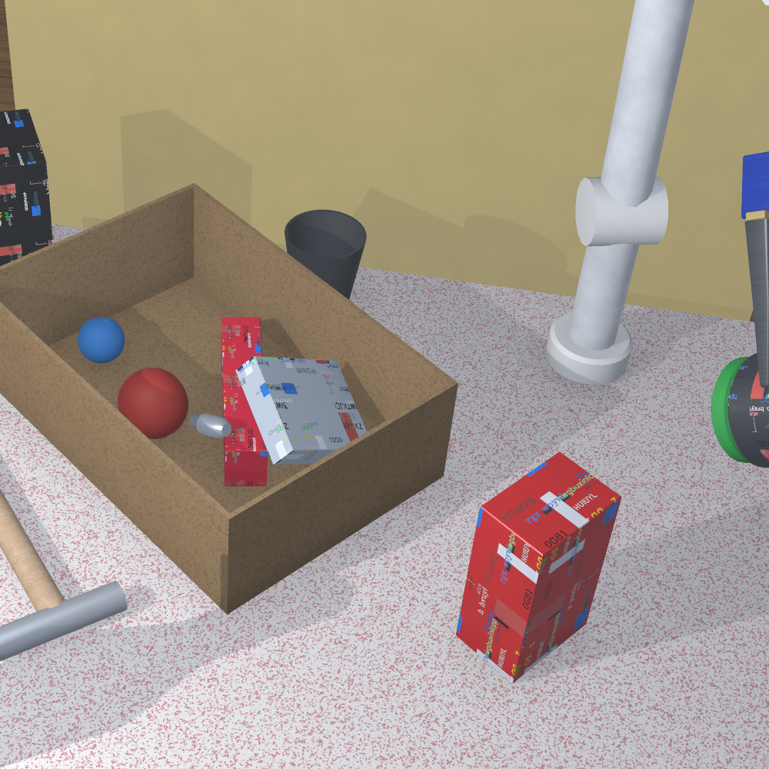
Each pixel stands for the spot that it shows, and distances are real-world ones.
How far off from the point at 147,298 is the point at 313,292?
219 millimetres

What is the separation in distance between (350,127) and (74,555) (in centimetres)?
69.1

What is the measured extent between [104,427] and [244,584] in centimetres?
18.3

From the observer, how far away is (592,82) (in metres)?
1.674

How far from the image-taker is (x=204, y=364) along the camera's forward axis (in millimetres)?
1474

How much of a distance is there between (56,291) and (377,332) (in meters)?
0.325

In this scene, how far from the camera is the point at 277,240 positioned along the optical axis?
187.6 cm

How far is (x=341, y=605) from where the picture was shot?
4.159 ft

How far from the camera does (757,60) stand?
5.352ft

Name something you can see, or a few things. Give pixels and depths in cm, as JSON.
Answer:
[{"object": "box", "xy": [535, 564], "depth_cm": 112.5}]

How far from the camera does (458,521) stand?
1351mm

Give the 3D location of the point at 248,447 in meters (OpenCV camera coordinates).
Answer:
(-0.122, 0.057, 1.327)

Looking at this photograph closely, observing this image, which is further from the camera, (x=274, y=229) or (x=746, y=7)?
(x=274, y=229)

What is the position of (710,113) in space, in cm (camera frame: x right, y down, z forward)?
(37.1, -30.9, 168.2)

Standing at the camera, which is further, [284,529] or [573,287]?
[573,287]

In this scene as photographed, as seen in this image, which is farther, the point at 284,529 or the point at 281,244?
the point at 281,244

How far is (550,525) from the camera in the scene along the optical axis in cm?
113.6

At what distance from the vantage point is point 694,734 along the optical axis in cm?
120.1
